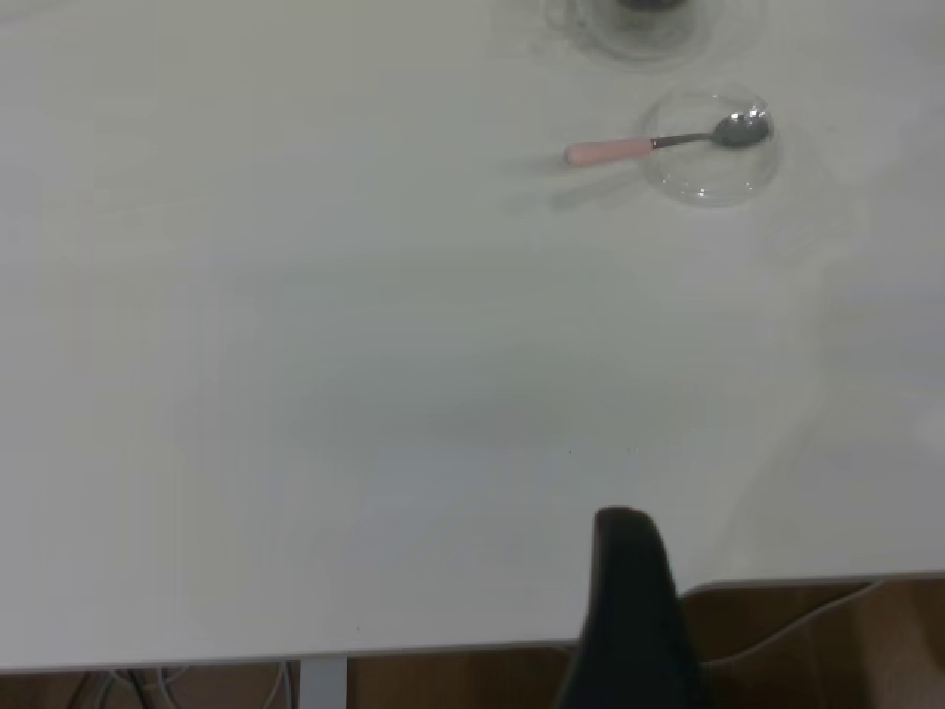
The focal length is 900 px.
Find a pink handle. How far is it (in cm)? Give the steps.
Location: (585, 154)
Edge pixels: (566, 157), (651, 145)
Apparent size = √((651 - 566)² + (157 - 145)²) = 86 px
Actual size ≈ 5.5 cm
Depth = focal length × actual size / apparent size = 900 × 5.5 / 86 = 57.6 cm
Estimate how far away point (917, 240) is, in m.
0.55
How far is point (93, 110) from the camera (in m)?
0.59
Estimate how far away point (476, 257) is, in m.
0.54
